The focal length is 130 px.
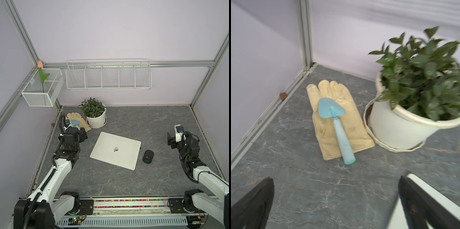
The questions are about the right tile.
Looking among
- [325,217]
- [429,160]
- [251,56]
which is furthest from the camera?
[429,160]

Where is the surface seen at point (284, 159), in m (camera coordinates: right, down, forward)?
(-0.139, 0.096, 0.279)

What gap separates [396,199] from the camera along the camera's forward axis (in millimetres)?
268

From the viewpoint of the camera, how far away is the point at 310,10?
0.414 m

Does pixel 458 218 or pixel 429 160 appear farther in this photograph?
pixel 429 160

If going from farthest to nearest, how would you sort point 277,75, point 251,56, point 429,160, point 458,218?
point 277,75 → point 429,160 → point 251,56 → point 458,218

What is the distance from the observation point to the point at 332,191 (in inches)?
10.22

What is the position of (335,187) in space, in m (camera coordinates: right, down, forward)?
(-0.021, 0.139, 0.264)

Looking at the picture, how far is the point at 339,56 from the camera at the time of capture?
0.491 m

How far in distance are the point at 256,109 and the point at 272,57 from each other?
0.485ft

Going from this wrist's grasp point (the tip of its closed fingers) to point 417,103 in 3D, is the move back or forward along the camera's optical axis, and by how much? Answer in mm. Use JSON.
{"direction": "forward", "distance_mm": 117}

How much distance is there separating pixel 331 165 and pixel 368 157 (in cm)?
9.1

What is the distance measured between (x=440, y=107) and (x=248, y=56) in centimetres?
39.7

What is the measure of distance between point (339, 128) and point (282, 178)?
6.27 inches

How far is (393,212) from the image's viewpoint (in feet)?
0.833

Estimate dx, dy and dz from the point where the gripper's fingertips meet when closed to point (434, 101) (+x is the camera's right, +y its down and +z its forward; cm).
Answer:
(13.7, -6.7, 10.6)

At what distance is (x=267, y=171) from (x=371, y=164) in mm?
228

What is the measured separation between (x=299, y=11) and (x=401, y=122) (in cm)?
43.4

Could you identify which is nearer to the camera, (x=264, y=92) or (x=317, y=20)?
(x=264, y=92)

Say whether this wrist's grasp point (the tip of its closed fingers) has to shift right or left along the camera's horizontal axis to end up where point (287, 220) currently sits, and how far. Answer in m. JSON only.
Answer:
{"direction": "left", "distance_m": 0.095}

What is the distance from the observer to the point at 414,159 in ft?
1.070

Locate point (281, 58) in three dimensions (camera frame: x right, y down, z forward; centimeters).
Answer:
(-20.0, -16.4, 37.9)

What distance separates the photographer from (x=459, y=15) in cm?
34.1

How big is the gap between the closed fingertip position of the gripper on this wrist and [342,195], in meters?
0.191

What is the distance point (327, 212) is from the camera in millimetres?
238

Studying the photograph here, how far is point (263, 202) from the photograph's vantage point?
7.9 centimetres
